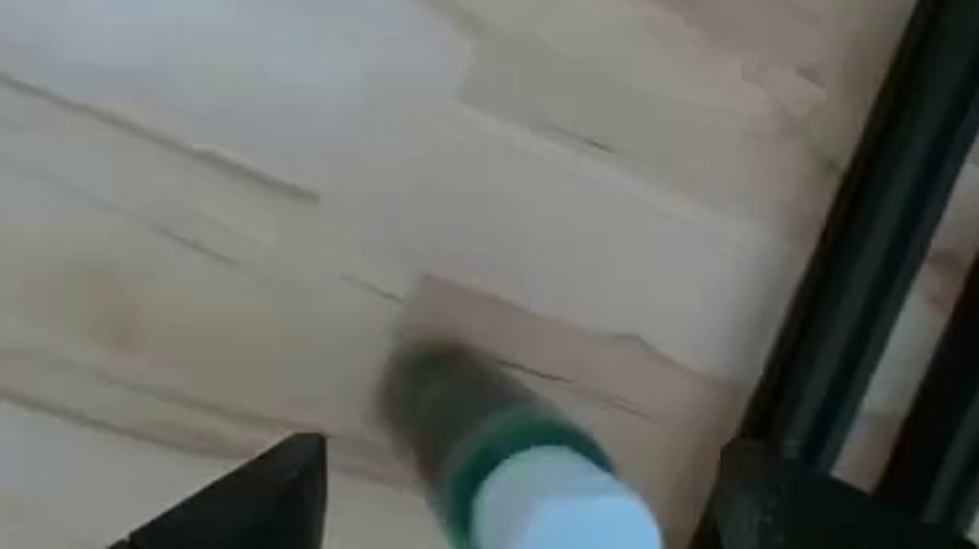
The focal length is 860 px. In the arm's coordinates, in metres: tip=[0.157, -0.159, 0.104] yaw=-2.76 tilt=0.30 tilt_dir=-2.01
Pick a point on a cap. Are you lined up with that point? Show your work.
Cap: pixel (566, 531)
Spot straight below the gripper: (389, 330)
Gap right in the image ≈ 0.014 m
Gap up in the image ≈ -0.017 m
Image right, in the arm's axes = (cos(yaw), sin(yaw)) = (cos(-2.76), sin(-2.76)) = (-0.928, -0.372)
Image up, in the arm's axes = (-sin(yaw), cos(yaw)) = (0.372, -0.928)
Move = gap right × image right + gap up × image up = 0.014 × (-0.928, -0.372) + (-0.017) × (0.372, -0.928) = (-0.019, 0.011) m
Target = tip + move = (0.157, -0.159) + (-0.019, 0.011) = (0.138, -0.148) m
Length of the move = √((-0.019)² + 0.011²) = 0.022 m
Lined up (within 0.02 m)? 0.022 ≥ 0.02, so no
